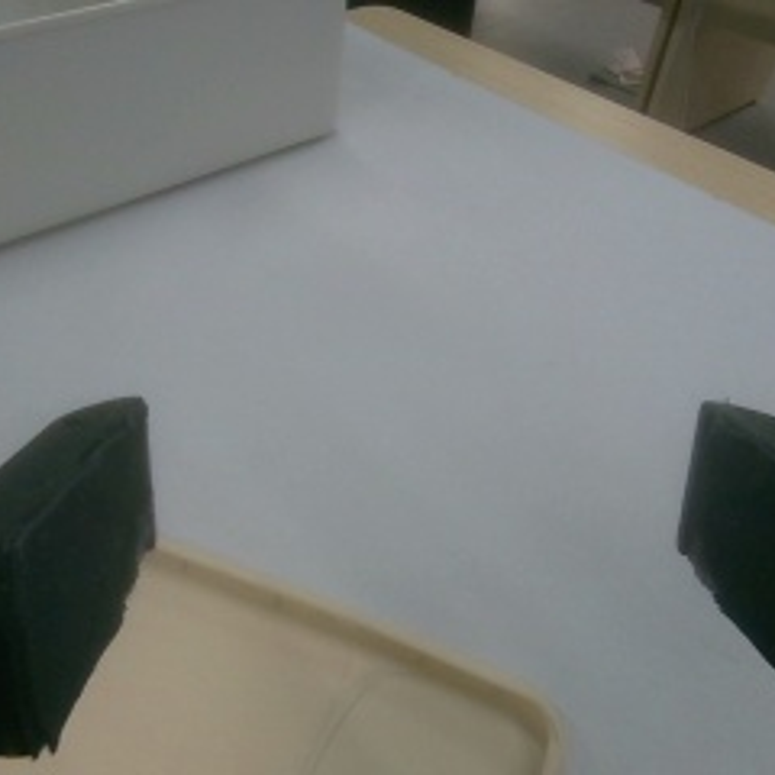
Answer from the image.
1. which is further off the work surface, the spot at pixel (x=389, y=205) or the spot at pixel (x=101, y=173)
spot at pixel (x=101, y=173)
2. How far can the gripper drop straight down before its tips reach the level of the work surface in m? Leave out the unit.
0.110
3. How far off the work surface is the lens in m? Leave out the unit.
0.196
